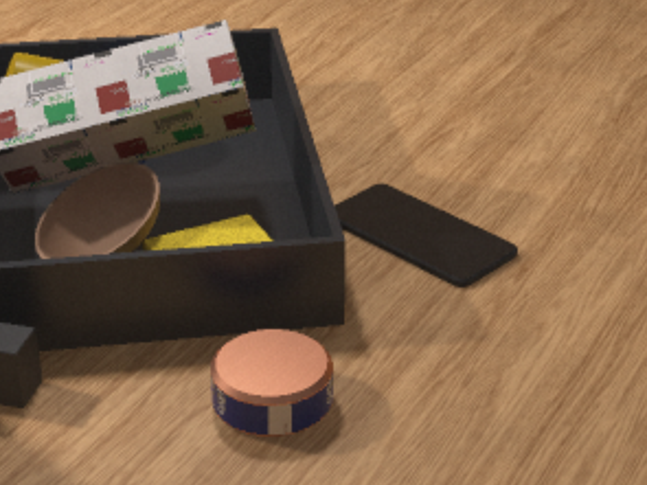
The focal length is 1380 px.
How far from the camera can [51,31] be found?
60.00 inches

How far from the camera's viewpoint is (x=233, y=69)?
108.6 cm

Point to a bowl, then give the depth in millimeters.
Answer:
(101, 213), 1135 millimeters

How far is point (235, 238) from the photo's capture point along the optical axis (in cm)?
108.4

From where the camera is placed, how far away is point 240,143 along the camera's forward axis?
4.244ft

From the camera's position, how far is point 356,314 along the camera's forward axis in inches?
41.74

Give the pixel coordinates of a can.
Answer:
(273,382)
